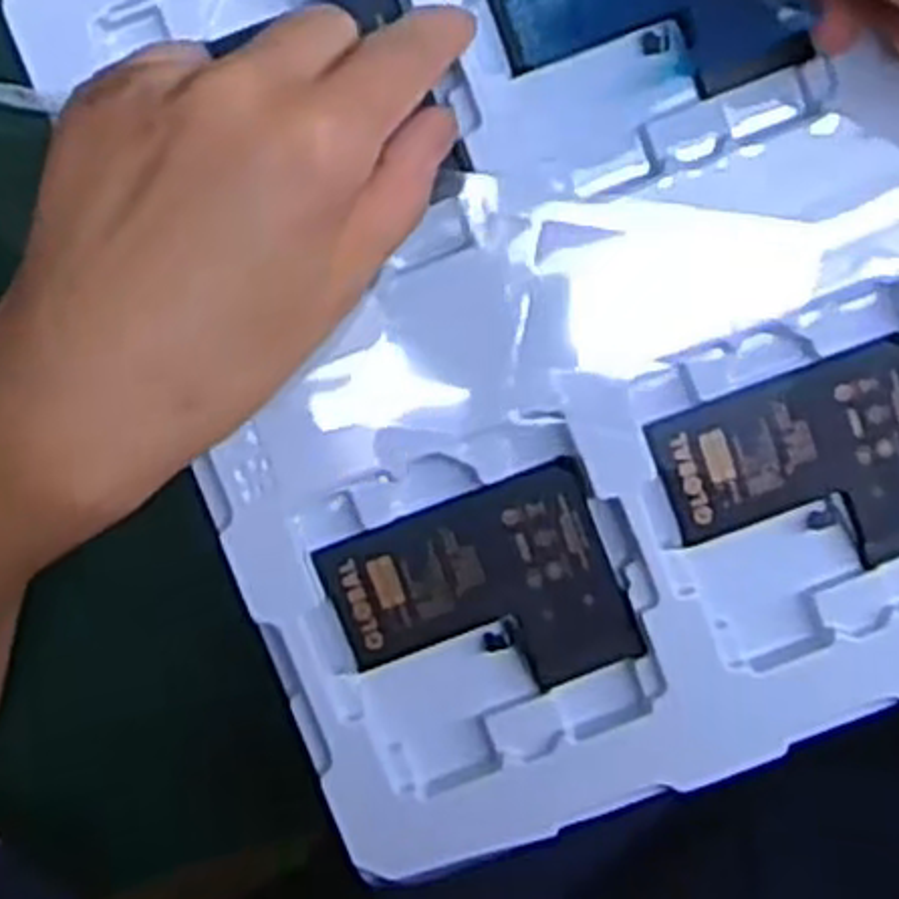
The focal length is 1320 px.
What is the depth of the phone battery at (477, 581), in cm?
37.3
